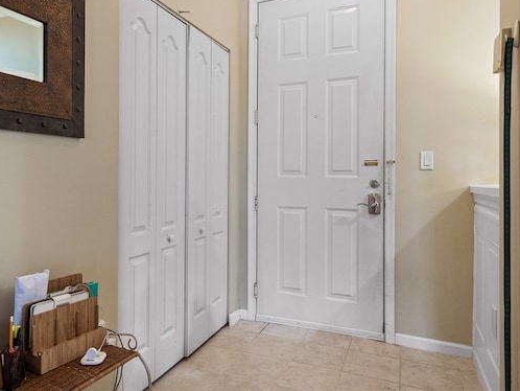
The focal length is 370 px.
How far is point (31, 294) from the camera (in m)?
1.106
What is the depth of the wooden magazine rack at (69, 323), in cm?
112.4
